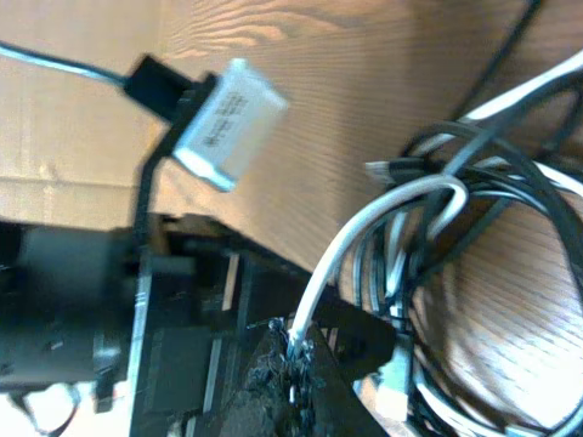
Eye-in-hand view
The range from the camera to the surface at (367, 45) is 9.2in.
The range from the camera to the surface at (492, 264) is 6.3in.
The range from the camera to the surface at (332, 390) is 2.7in.
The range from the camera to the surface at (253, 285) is 4.6in.
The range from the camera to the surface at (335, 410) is 2.5in.
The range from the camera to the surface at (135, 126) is 30.4in.
